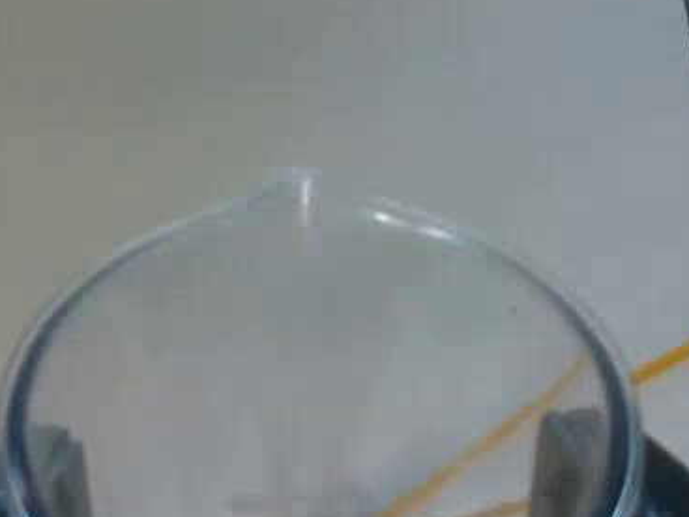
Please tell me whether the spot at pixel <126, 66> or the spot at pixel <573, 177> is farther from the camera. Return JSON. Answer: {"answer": "spot at pixel <573, 177>"}
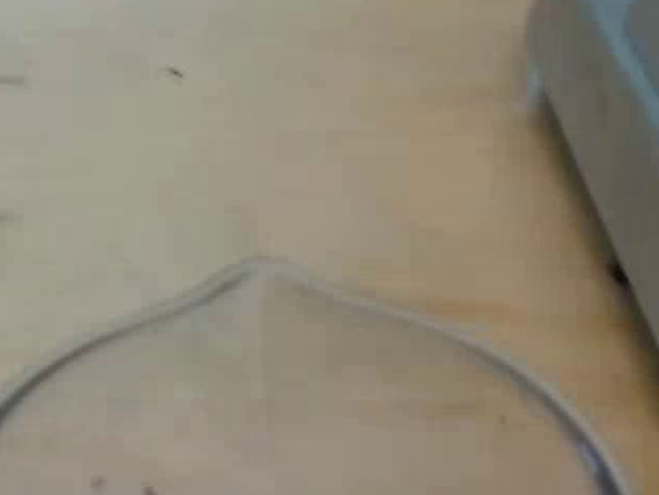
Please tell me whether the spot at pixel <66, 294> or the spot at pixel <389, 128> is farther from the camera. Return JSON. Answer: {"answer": "spot at pixel <389, 128>"}
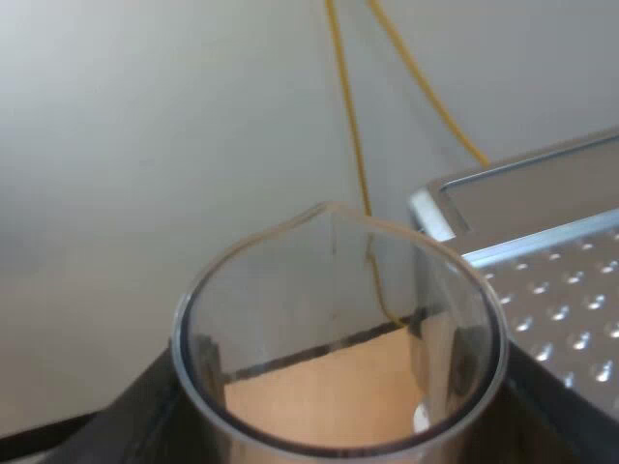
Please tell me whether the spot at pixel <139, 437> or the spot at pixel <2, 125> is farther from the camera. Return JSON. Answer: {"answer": "spot at pixel <2, 125>"}
